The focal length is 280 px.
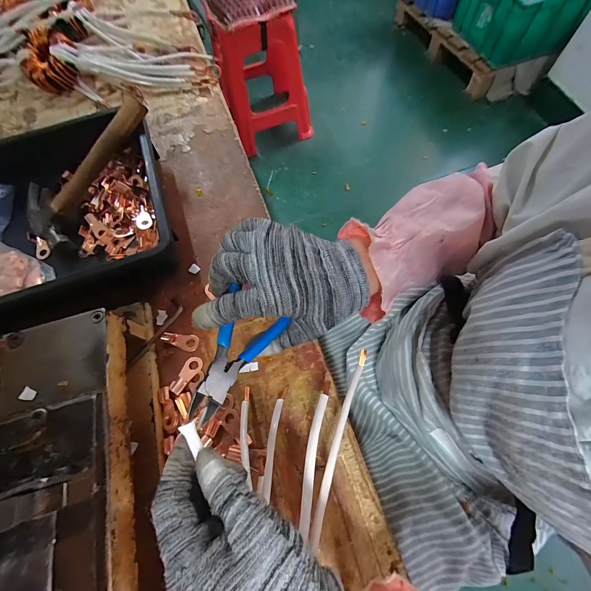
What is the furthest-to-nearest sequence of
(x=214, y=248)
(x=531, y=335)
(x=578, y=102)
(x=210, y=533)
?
(x=578, y=102) → (x=214, y=248) → (x=531, y=335) → (x=210, y=533)

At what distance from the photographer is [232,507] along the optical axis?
0.163 metres

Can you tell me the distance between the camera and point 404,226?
0.256m

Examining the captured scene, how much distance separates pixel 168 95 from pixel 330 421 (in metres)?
0.569

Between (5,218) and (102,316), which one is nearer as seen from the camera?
(102,316)

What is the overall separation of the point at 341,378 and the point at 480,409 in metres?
0.316

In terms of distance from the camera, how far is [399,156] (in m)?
1.229

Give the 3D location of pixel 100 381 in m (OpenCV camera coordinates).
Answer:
(-0.158, 0.069, 0.229)

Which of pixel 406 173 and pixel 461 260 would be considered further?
pixel 406 173

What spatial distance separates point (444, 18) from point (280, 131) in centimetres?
74.1

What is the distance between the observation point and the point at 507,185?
0.258 meters

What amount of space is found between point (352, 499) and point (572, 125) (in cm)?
36.5

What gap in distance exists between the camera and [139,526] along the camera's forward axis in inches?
9.53

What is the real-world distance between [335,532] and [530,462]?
0.168 meters

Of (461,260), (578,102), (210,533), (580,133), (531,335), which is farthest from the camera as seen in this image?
(578,102)

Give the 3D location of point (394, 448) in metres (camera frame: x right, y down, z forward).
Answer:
(0.138, 0.215, 0.396)

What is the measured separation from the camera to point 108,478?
0.205 m

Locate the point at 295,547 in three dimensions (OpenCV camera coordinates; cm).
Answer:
(0.0, 14.2, 15.9)

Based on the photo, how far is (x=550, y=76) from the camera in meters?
0.983

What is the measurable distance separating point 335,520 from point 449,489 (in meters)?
0.177

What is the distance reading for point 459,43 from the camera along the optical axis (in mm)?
1088

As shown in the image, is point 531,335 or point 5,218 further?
point 5,218

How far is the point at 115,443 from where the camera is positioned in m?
0.219
